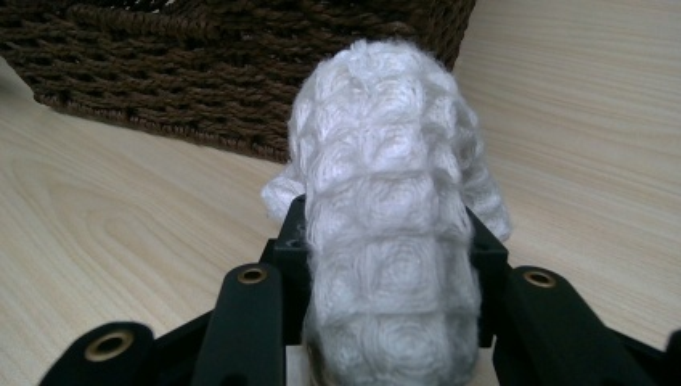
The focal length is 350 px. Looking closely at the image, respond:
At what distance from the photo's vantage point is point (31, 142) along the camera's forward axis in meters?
0.225

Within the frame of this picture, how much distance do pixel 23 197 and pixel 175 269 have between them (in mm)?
114

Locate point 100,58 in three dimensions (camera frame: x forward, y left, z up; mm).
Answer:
(186, 128, 72)

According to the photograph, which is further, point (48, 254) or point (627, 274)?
point (48, 254)

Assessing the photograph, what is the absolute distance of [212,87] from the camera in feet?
0.567

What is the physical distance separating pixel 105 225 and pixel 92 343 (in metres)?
0.149

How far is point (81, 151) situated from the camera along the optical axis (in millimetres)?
215

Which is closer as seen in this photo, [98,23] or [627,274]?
[627,274]

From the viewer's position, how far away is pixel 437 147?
72mm

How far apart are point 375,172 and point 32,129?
0.273 metres

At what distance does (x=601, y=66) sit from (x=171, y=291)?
286 millimetres

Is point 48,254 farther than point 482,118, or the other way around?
point 482,118

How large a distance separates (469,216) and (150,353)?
73 mm

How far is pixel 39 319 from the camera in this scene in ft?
0.491

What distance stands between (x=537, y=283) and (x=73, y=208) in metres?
0.219

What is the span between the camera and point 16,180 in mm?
204

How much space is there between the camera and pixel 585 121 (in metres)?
0.197

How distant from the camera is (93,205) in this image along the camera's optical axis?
18.8 centimetres

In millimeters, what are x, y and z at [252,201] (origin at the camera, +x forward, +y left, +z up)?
(180, 45, -5)

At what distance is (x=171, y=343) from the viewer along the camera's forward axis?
0.201ft

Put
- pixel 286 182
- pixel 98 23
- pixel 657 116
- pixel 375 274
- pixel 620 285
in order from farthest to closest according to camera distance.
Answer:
pixel 657 116
pixel 98 23
pixel 620 285
pixel 286 182
pixel 375 274

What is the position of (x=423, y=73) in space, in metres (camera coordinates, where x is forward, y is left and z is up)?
(0.077, -0.018, 0.026)

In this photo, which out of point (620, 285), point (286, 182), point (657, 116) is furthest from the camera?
point (657, 116)
